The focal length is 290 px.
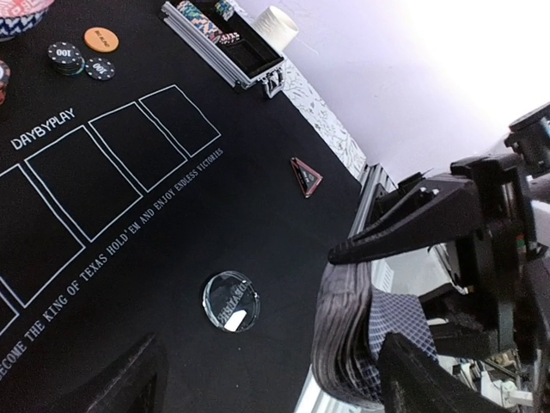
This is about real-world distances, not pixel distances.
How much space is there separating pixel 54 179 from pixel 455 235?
10.98 inches

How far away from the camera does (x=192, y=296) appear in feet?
0.811

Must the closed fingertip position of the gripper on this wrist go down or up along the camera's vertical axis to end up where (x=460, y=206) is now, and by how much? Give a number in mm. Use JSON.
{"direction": "up", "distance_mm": 50}

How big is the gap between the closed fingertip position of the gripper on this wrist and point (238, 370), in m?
0.182

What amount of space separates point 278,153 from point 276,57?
26.1 centimetres

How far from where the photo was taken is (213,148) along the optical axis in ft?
1.158

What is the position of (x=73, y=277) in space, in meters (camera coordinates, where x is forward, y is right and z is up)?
(0.181, -0.150, -0.056)

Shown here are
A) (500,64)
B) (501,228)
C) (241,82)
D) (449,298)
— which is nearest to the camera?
(501,228)

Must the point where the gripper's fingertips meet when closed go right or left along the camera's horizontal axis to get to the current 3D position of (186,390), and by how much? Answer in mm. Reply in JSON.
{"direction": "left", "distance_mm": 71}

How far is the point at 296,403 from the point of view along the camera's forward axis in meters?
0.261

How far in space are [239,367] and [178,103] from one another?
30.9 cm

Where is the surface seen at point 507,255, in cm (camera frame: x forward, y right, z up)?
(9.9, 10.3, -2.3)

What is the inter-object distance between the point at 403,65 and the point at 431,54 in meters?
0.082

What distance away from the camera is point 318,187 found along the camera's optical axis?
483 millimetres

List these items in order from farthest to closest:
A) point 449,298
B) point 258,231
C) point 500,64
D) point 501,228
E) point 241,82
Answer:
point 500,64
point 241,82
point 258,231
point 449,298
point 501,228

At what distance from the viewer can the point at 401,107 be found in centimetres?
69.0

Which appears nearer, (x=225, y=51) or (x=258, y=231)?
(x=258, y=231)

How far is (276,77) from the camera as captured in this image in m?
0.546

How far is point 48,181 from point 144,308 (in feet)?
0.439

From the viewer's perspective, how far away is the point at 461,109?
0.621 meters

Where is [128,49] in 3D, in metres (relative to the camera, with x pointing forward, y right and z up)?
(0.320, -0.191, 0.203)

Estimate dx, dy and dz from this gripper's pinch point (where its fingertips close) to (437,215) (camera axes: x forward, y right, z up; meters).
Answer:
(0.016, 0.069, 0.047)

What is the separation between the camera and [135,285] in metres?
0.215

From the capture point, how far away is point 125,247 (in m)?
0.224

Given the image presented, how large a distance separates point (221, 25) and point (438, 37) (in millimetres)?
516

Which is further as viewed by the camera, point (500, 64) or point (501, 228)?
point (500, 64)
